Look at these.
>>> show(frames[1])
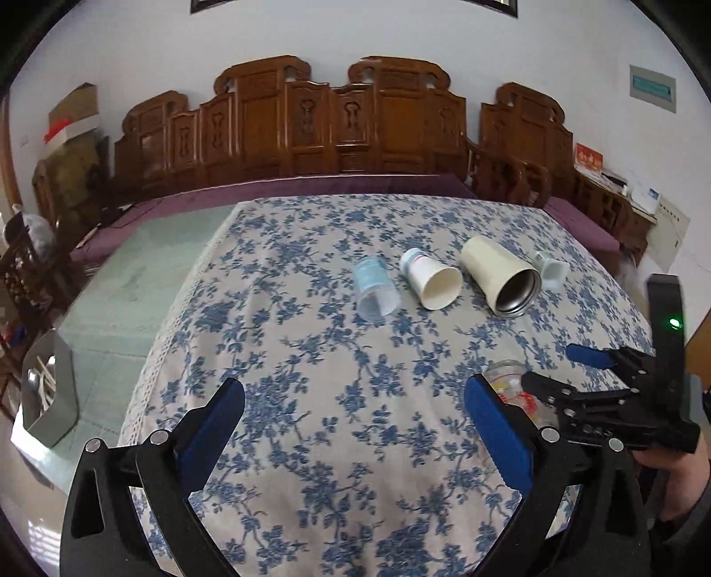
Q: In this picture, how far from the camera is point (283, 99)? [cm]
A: That's 105.7 centimetres.
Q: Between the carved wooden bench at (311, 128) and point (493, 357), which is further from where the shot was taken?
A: The carved wooden bench at (311, 128) sits farther back.
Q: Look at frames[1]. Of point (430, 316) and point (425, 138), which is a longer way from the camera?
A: Point (425, 138) sits farther back.
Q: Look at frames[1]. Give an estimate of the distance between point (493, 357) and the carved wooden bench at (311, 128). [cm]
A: I get 130.9 centimetres.
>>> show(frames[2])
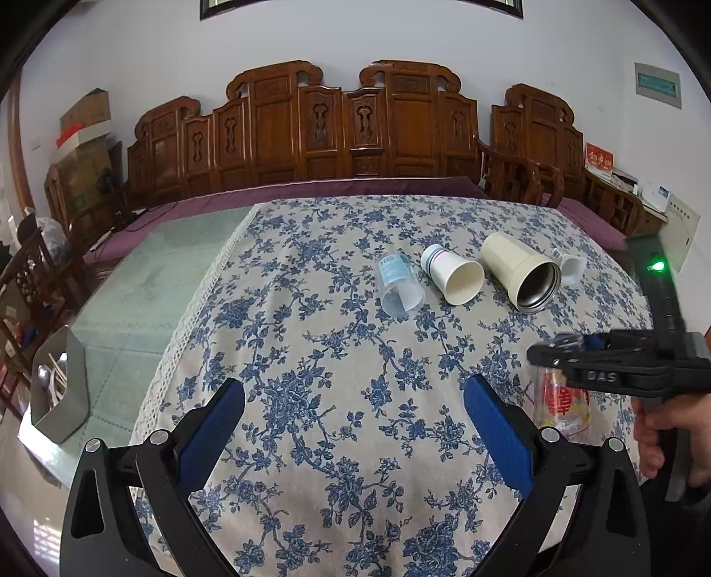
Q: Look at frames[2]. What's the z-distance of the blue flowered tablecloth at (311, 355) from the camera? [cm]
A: 32.2 centimetres.
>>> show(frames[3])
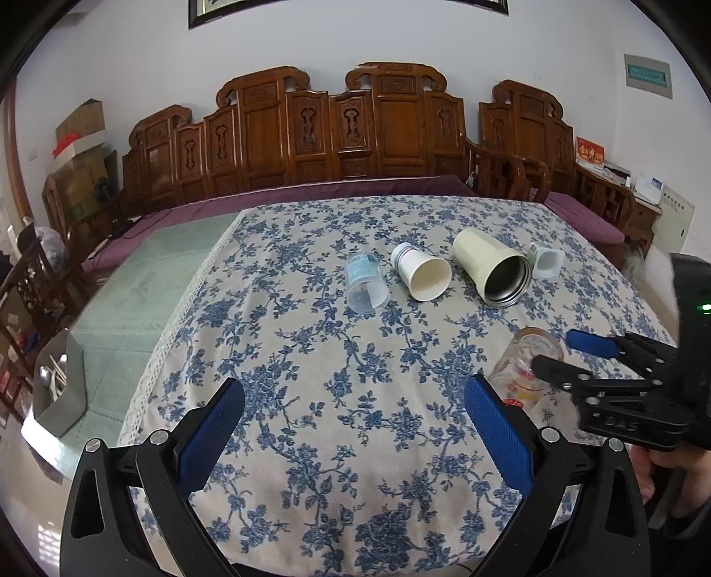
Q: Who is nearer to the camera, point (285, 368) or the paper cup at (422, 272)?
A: Looks like point (285, 368).
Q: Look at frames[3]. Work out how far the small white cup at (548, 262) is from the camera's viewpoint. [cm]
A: 41.1 centimetres or so.
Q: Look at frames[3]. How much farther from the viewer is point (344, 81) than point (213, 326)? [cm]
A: By about 70.1 centimetres.
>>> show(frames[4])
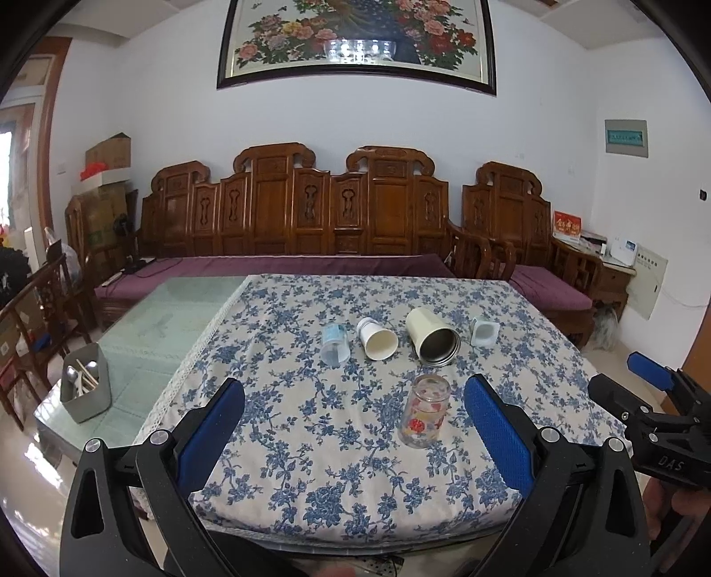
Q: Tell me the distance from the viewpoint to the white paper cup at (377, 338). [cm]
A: The white paper cup at (377, 338) sits about 54.2 centimetres away.
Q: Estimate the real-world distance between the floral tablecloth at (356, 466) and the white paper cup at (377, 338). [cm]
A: Straight line: 26.4 centimetres.
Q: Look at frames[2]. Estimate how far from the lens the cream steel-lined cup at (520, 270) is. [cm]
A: Its depth is about 32.7 centimetres.
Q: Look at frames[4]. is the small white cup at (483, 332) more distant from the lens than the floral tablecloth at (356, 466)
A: yes
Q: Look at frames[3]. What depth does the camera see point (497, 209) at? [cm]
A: Point (497, 209) sits about 68.5 centimetres away.
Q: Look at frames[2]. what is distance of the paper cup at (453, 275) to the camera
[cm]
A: Around 35.5 centimetres.
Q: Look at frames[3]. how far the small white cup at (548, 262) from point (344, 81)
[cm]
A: They're about 132.8 centimetres apart.
